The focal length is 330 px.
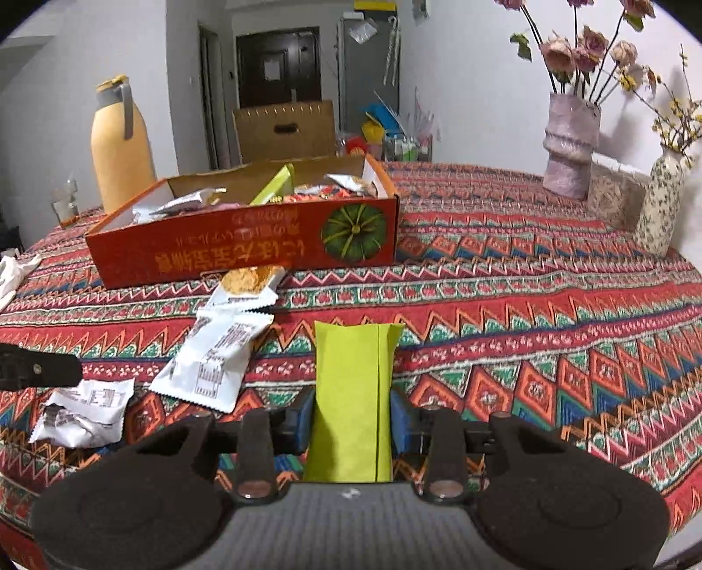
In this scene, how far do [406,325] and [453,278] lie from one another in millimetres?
86

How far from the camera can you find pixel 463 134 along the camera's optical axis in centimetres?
138.4

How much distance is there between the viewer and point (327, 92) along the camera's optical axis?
3.825 meters

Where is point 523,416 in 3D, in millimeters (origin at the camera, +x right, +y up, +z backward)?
(101, -59, -167)

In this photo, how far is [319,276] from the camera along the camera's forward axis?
295 mm

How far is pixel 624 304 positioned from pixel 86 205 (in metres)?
3.770

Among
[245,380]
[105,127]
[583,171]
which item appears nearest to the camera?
[245,380]

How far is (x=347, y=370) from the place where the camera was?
146 mm

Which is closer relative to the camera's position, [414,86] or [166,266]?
[166,266]

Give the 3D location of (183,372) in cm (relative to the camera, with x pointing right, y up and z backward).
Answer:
(-10.6, -3.5, -18.3)

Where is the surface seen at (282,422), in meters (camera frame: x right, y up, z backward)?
(-0.022, -0.033, -0.097)

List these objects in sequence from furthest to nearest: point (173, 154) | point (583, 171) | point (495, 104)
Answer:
point (173, 154) → point (495, 104) → point (583, 171)

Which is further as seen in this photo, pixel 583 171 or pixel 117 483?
pixel 583 171

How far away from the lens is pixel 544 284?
28.2cm

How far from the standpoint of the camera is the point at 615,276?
11.91 inches

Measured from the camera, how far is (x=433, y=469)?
6.4 cm

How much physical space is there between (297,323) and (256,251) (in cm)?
9.1

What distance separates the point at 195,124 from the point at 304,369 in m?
3.434

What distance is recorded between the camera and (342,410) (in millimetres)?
127

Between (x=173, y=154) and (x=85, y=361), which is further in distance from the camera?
(x=173, y=154)

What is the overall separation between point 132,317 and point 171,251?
73mm

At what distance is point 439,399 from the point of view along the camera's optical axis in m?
0.179

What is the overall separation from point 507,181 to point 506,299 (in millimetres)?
504
